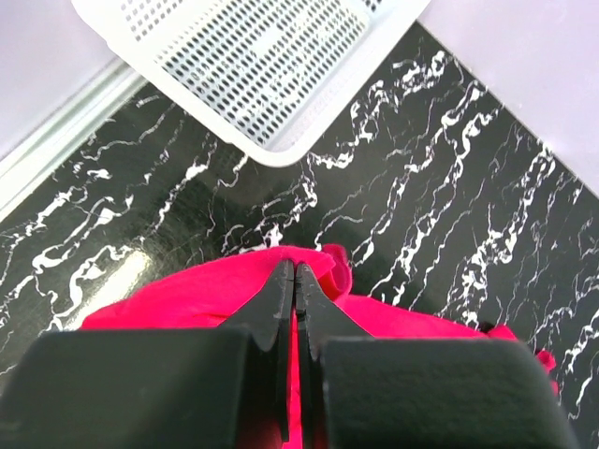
What's the camera's distance to the surface at x=492, y=258?
a: 533 mm b: 990 mm c: 1839 mm d: 287 mm
Answer:
a
Let me know the depth of the surface at x=344, y=21.
a: 271 mm b: 512 mm
Answer:
b
Order the surface at x=411, y=130 and the surface at x=189, y=259 by distance to the camera: which is closest?
a: the surface at x=189, y=259 b: the surface at x=411, y=130
Answer:
a
the depth at the surface at x=126, y=243?
a: 650 mm b: 401 mm c: 1708 mm d: 1054 mm
Answer:
b
